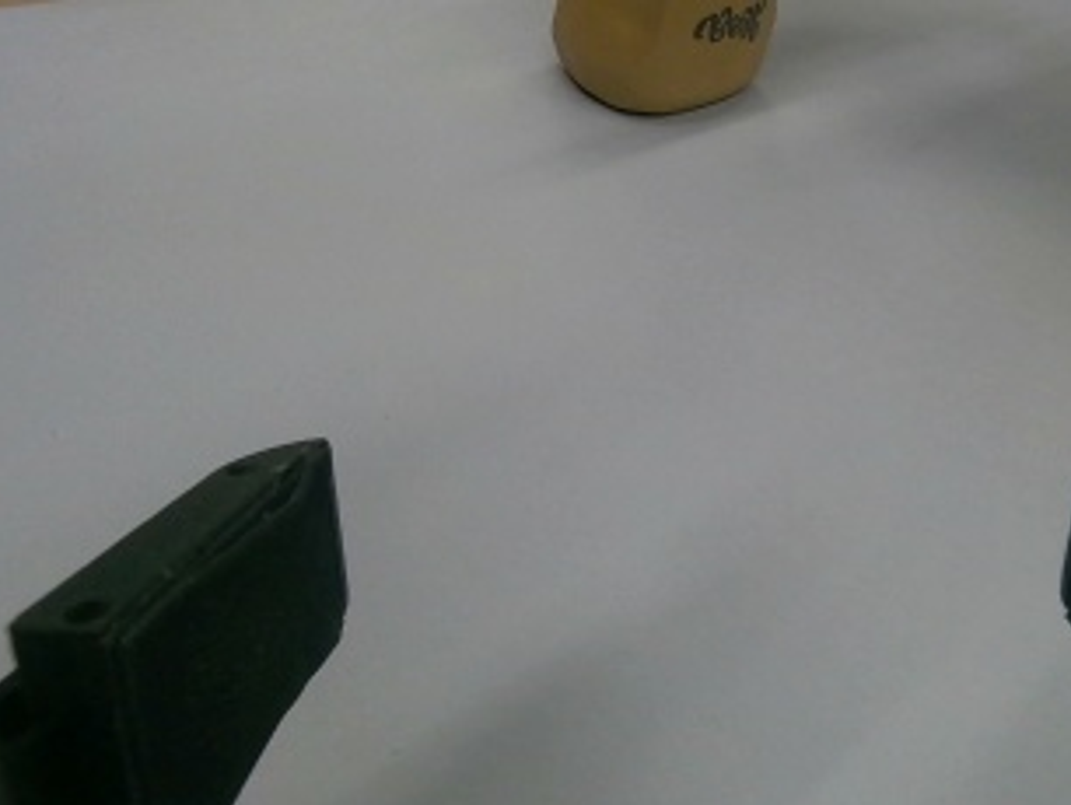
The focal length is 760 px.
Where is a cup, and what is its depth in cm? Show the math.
Pixel: (663, 50)
Edge pixels: (558, 57), (761, 57)
Span in the image = 761 - 558 = 203 px
Physical span: about 7.7 cm
Depth = focal length * physical span / span in the image = 760 * 7.7 / 203 = 28.8 cm
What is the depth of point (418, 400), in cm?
18.4
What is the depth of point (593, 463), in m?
0.176
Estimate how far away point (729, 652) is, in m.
0.149
